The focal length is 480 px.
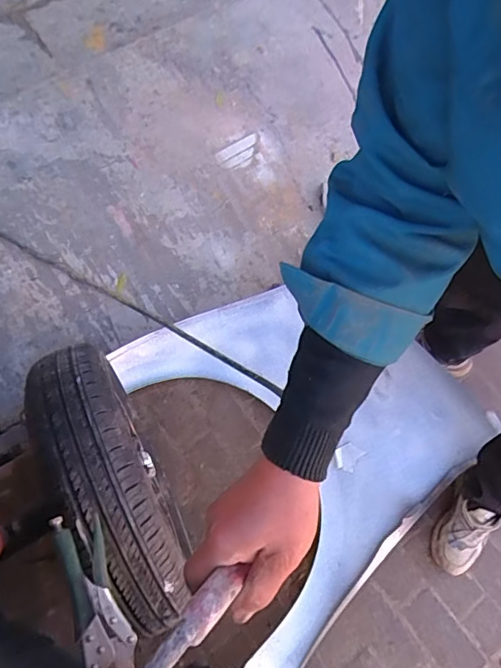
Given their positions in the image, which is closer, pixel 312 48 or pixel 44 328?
pixel 44 328

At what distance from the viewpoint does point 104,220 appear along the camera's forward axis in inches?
51.86

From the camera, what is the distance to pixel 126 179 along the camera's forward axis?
4.424 ft

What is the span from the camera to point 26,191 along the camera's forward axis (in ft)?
4.213

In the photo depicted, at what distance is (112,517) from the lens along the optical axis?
66.8 centimetres

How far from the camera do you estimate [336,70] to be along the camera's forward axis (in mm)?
1578

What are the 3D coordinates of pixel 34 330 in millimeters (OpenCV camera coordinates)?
(-555, -9, 1228)

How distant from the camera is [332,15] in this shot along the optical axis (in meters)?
1.629

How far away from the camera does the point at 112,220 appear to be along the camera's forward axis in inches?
52.06

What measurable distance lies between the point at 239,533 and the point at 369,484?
2.926 feet

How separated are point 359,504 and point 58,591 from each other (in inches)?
28.74

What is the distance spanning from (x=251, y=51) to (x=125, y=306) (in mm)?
898

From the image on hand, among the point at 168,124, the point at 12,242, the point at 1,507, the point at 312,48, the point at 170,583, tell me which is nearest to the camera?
the point at 170,583

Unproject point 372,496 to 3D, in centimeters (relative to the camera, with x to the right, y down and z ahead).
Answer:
(29.6, 39.6, 119.1)

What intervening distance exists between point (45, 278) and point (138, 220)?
296 mm

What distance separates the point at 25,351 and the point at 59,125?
2.082 ft

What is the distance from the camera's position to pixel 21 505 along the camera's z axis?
1.154 meters

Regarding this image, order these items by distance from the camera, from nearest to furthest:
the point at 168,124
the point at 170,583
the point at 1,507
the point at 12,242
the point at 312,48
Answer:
the point at 170,583 → the point at 1,507 → the point at 12,242 → the point at 168,124 → the point at 312,48

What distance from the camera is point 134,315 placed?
1.277 m

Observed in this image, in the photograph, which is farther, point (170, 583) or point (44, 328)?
point (44, 328)

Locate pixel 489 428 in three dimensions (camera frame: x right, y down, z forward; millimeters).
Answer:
(596, 235, 1227)

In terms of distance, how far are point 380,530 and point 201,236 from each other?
0.893 metres

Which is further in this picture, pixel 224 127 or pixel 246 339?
pixel 224 127
